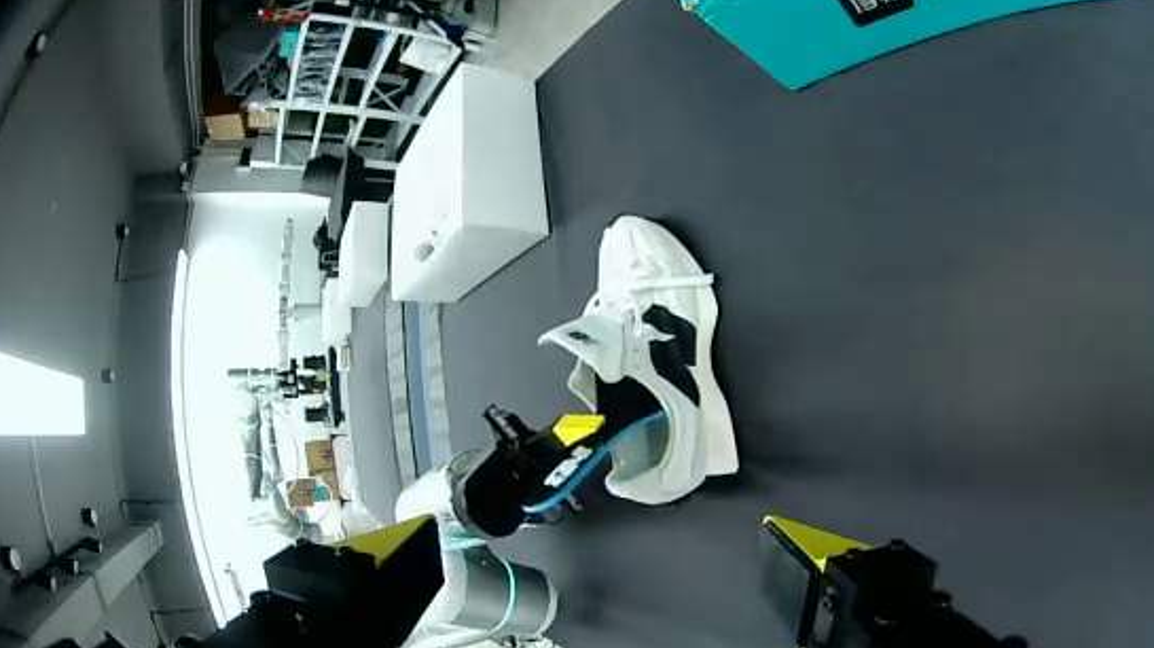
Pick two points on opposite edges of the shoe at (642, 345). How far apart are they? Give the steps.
Physical size ≈ 24.9 cm
Edges: (599, 255), (706, 477)
Size in the image = √((706 - 599)² + (477 - 255)²) = 246 px
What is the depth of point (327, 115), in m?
3.464
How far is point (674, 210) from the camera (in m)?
0.452
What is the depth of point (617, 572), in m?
0.546
